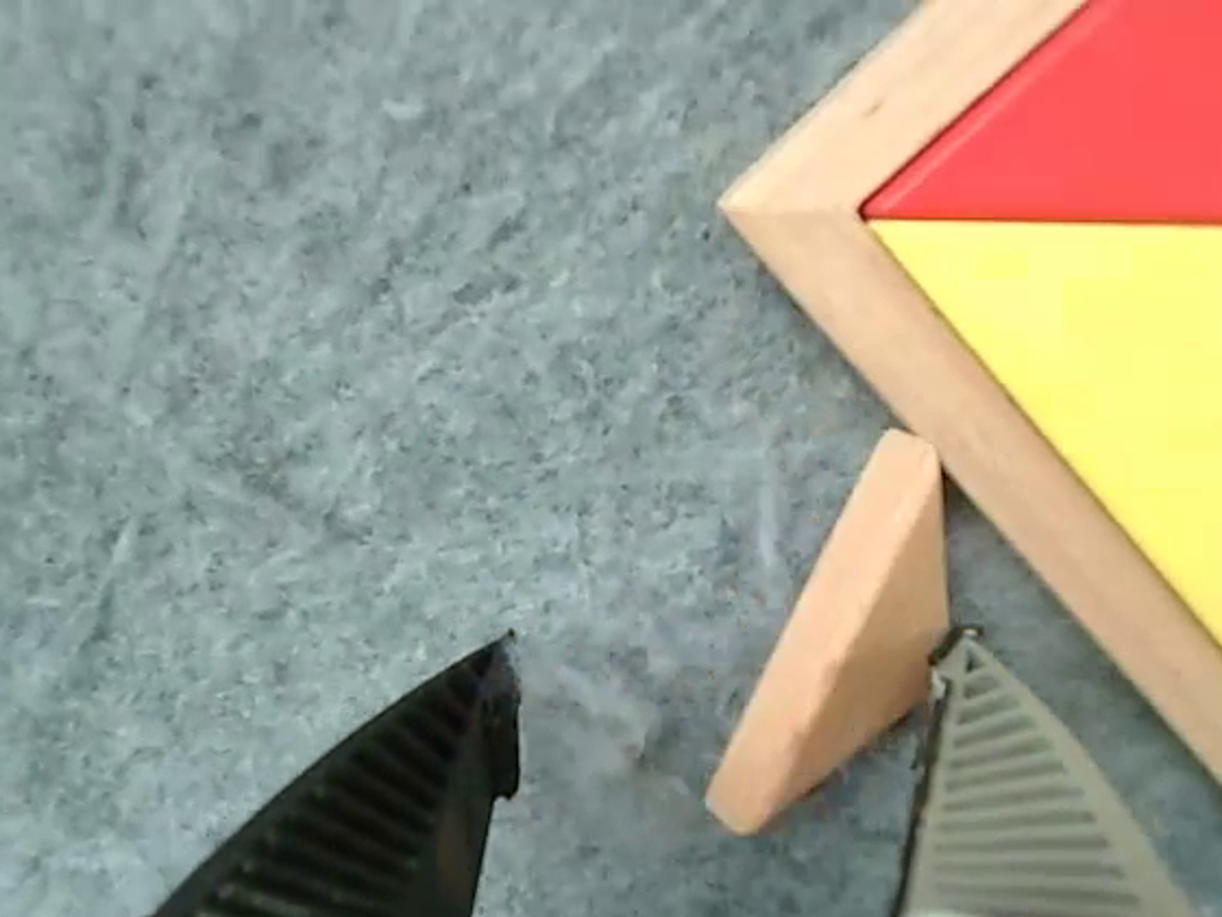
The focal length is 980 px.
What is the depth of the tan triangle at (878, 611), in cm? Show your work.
True size ≈ 4.2 cm
Edge pixels: (781, 811), (942, 482)
Size in the image = √((942 − 781)² + (811 − 482)²) = 366 px
Depth = focal length × true size / size in the image = 980 × 4.2 / 366 = 11.2 cm
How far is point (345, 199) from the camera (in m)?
0.107
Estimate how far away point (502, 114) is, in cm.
10.3
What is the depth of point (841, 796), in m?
0.132
